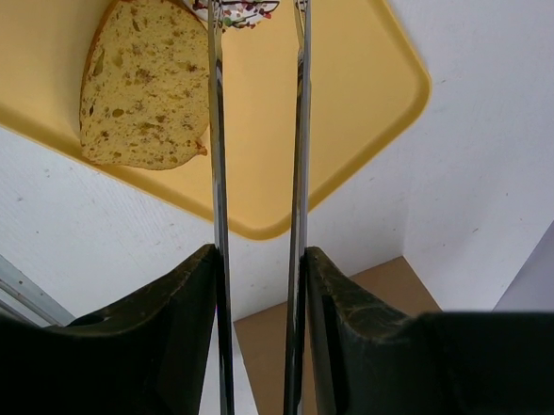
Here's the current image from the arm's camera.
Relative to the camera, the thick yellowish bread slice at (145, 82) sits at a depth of 22.2 cm.
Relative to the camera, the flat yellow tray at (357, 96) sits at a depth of 31.3 cm.
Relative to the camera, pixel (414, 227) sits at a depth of 48.6 cm.
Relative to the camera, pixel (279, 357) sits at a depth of 46.0 cm.
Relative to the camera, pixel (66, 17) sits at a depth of 20.8 cm.
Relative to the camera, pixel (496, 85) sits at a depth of 35.7 cm.
